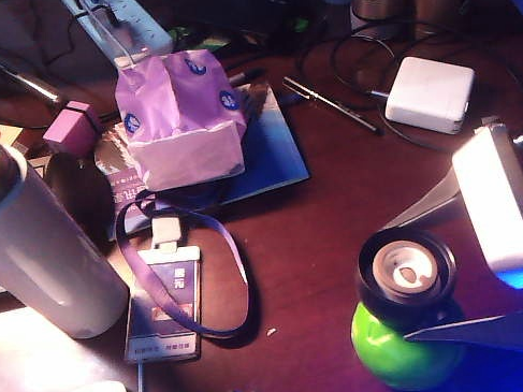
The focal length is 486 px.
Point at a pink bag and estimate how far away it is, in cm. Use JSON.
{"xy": [180, 118], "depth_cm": 43.4}
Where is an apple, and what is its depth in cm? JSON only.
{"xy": [402, 360], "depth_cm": 32.7}
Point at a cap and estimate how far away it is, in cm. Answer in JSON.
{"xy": [406, 268], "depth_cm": 32.0}
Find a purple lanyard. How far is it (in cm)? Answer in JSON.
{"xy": [164, 307], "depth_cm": 42.1}
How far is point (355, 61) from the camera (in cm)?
60.0
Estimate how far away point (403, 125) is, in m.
0.53
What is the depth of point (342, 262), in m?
0.45
